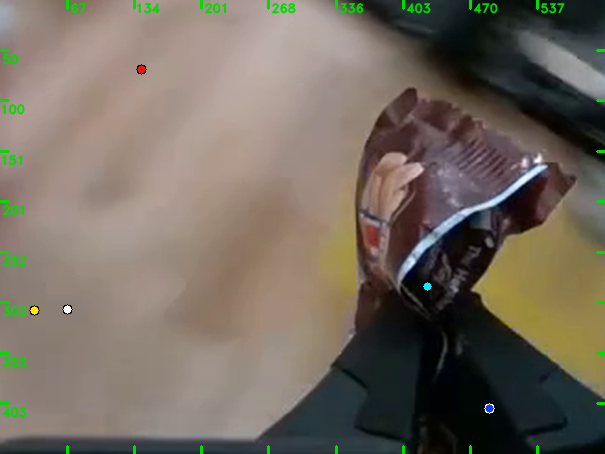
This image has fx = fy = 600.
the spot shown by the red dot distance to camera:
42.8 centimetres
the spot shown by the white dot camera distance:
31.9 centimetres
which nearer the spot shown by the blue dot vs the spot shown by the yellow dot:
the spot shown by the blue dot
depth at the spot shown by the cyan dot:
9.1 centimetres
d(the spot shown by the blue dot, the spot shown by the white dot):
28.9 centimetres
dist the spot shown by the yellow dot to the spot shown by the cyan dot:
27.0 centimetres
